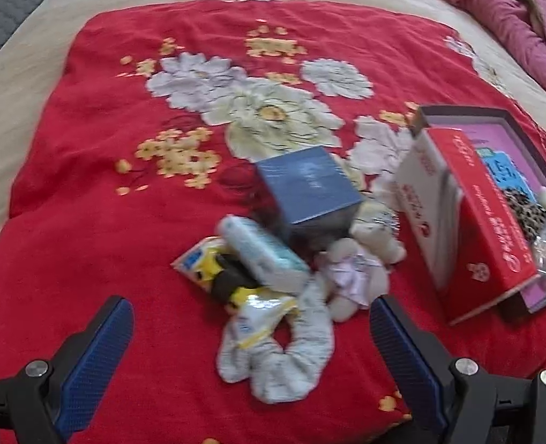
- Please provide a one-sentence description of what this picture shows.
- The picture shows several small items, including a dark blue box and a pale ring of gathered fabric, clustered on a red floral cloth beside an open container, with two dark gripper fingers in the foreground.
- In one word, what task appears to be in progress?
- Sorting
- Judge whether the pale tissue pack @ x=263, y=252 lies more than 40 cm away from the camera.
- no
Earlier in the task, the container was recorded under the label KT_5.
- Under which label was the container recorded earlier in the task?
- The label KT_5
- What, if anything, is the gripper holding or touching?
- The gripper does not appear to be holding any object.
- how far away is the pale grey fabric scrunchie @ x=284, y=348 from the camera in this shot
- about 25.2 cm
